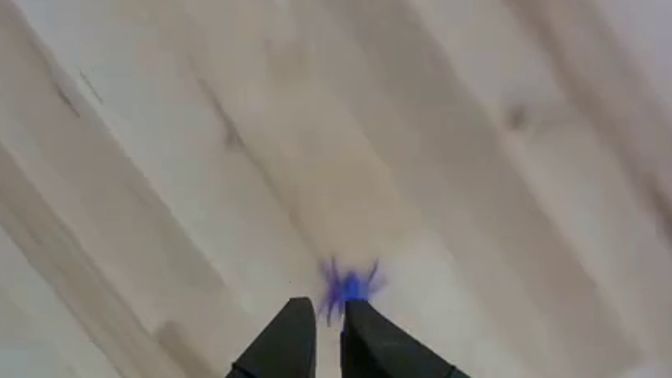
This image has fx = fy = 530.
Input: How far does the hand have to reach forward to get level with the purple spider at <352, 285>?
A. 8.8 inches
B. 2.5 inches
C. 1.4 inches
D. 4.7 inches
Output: D.
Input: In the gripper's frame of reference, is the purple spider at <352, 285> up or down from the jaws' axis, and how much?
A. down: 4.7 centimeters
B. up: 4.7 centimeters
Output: A.
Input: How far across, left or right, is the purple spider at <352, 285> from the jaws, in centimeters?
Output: right: 1.9 centimeters
